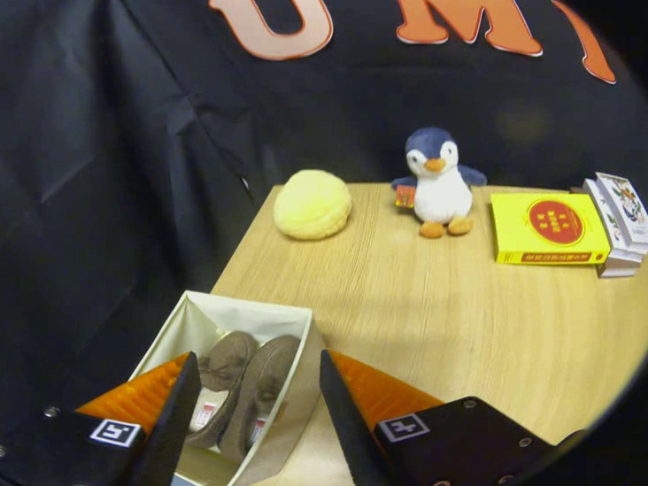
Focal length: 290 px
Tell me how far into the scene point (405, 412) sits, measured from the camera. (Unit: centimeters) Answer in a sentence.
The camera is separated from point (405, 412) by 8.6 cm.
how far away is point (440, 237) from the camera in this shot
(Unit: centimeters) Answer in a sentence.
The scene depth at point (440, 237) is 57.0 cm.
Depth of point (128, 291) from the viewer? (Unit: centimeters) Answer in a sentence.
The camera is separated from point (128, 291) by 70.5 cm.
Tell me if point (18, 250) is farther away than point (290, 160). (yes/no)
No.
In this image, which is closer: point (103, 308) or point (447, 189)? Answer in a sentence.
Of point (103, 308) and point (447, 189), the one in front from the camera's view is point (447, 189).
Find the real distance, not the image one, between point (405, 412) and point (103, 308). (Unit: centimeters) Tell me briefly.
Straight-line distance, point (405, 412) to point (103, 308): 84.2 cm.
